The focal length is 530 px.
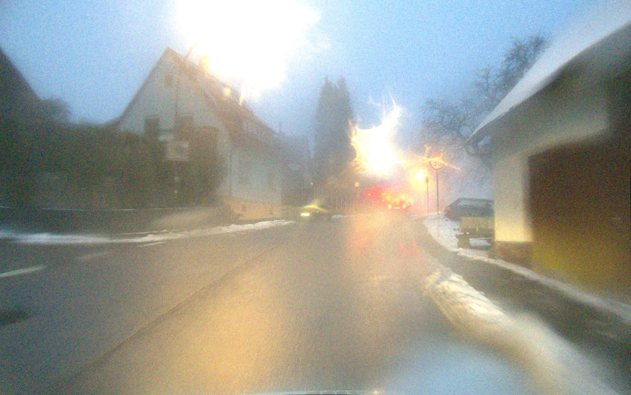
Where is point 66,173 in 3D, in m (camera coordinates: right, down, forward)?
(-8.98, -0.70, 18.72)

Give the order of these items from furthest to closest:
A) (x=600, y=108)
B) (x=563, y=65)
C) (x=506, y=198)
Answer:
1. (x=506, y=198)
2. (x=563, y=65)
3. (x=600, y=108)

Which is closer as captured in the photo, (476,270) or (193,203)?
(476,270)

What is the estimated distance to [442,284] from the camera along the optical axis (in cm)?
868

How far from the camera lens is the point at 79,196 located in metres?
18.7

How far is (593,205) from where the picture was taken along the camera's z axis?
27.4 ft

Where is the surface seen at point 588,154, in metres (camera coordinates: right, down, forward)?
(4.26, -0.60, 8.45)

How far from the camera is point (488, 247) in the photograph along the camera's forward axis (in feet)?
50.2

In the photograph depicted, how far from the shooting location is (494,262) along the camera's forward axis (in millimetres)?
12080

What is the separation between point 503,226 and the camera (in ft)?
41.4

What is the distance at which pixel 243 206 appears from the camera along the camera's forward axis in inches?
1330

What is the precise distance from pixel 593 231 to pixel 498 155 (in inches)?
182

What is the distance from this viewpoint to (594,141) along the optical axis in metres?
8.25

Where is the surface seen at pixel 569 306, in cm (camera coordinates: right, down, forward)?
(343, 147, 731)

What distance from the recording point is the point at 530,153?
35.5ft

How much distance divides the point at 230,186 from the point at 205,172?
542cm

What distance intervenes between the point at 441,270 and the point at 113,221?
1242cm

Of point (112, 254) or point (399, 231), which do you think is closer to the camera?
point (112, 254)

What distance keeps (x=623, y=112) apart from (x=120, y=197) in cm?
1732

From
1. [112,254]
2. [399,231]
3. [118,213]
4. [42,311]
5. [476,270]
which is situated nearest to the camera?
[42,311]

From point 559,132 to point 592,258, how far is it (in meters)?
2.27

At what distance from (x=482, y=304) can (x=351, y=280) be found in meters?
3.11

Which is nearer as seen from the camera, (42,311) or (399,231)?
(42,311)
